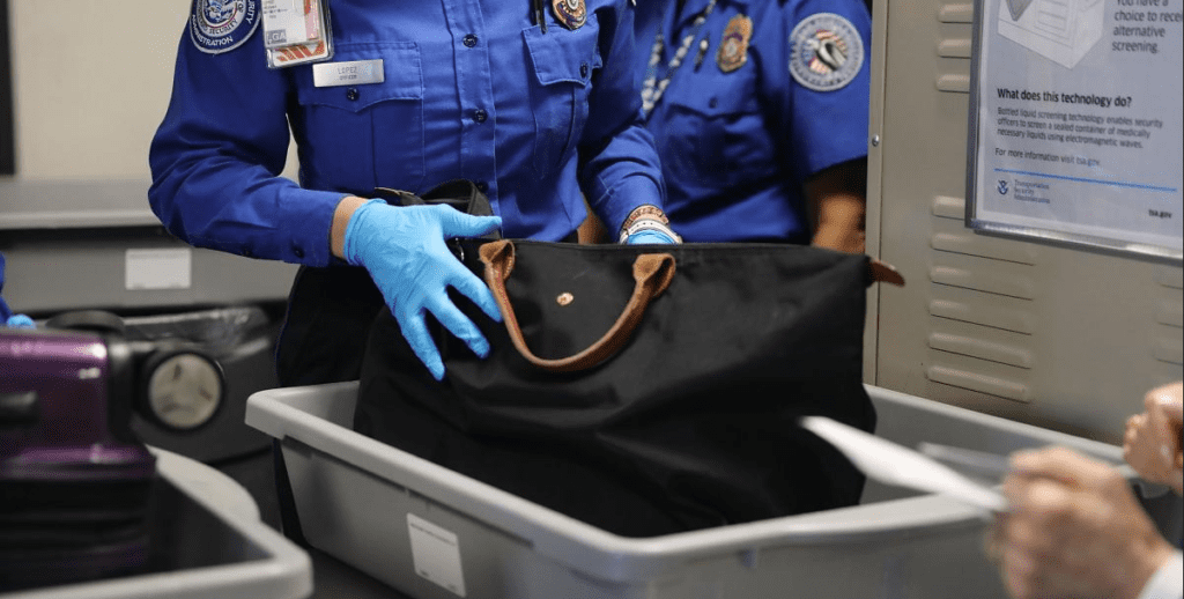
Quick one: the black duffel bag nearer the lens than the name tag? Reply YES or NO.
YES
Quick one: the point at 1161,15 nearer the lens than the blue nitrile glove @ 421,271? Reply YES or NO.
YES
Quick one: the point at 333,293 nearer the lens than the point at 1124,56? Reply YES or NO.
NO
